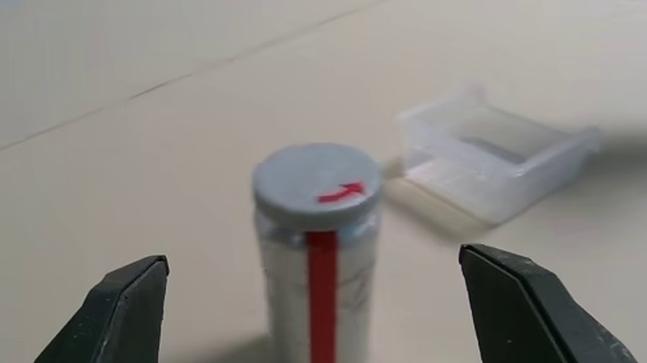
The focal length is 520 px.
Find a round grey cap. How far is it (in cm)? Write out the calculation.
Location: (311, 187)
Opposite edges: (254, 187), (381, 187)
Size in the image = 381 - 254 = 127 px
True size: about 4.6 cm
Depth = focal length * true size / size in the image = 520 * 4.6 / 127 = 18.8 cm
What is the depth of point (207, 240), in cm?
34.6
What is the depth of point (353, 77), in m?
0.531
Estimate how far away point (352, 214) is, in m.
0.181
